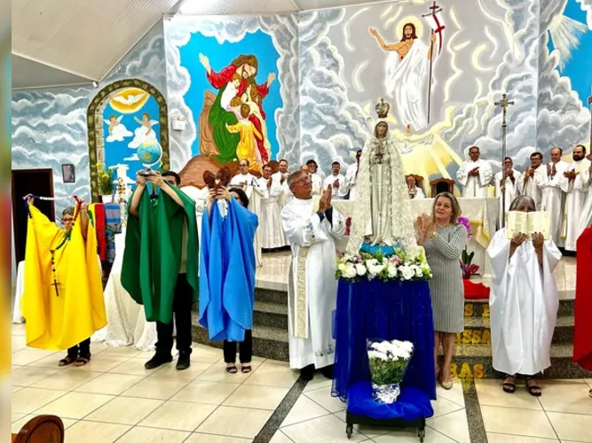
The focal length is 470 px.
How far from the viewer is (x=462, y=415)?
367cm

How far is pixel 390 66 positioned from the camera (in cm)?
1115

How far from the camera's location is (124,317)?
5936 millimetres

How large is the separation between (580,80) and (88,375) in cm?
901

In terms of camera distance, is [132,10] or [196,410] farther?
[132,10]

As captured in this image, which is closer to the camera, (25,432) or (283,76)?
(25,432)

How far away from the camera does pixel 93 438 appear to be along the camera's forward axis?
354 centimetres

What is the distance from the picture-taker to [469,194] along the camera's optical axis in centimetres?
989

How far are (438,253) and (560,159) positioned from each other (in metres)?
5.92

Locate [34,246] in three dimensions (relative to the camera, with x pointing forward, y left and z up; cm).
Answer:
(495, 263, -25)

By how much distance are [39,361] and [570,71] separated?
31.8 ft

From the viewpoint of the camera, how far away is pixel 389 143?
3.88 metres

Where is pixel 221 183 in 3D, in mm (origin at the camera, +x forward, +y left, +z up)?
(4807, 740, 379)

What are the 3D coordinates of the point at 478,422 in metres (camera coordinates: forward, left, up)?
(3.54, -1.39, -1.53)

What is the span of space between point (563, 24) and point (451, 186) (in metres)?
4.01

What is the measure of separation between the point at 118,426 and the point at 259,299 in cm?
215

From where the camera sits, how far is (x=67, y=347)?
4.89m

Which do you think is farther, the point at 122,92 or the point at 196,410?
the point at 122,92

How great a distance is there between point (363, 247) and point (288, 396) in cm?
147

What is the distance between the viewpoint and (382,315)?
12.3ft

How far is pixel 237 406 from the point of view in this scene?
13.1ft

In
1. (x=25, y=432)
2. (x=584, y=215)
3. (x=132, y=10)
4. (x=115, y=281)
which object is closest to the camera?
(x=25, y=432)

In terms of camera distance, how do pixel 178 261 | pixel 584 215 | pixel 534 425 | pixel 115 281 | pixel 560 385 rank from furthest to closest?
pixel 584 215
pixel 115 281
pixel 178 261
pixel 560 385
pixel 534 425
